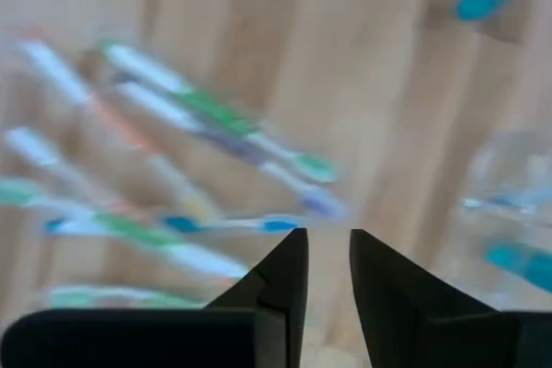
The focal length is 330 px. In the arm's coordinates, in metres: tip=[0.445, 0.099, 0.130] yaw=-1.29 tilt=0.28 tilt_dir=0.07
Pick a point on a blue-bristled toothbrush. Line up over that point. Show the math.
Blue-bristled toothbrush: at (319, 200)
Spot straight below the gripper: (299, 194)
Gap right in the picture ≈ 0.015 m
Gap up in the picture ≈ -0.005 m
Picture right, in the arm's axes = (cos(yaw), sin(yaw)) = (cos(-1.29), sin(-1.29)) = (0.277, -0.961)
Picture up, in the arm's axes = (-sin(yaw), cos(yaw)) = (0.961, 0.277)
Move = gap right × picture right + gap up × picture up = 0.015 × (0.277, -0.961) + (-0.005) × (0.961, 0.277) = (-0.001, -0.016) m
New position = tip + move = (0.445, 0.099) + (-0.001, -0.016) = (0.444, 0.083) m
Length of the move = √((-0.001)² + (-0.016)²) = 0.016 m
Lined up before moving (within 0.02 m)? 0.016 < 0.02, so yes
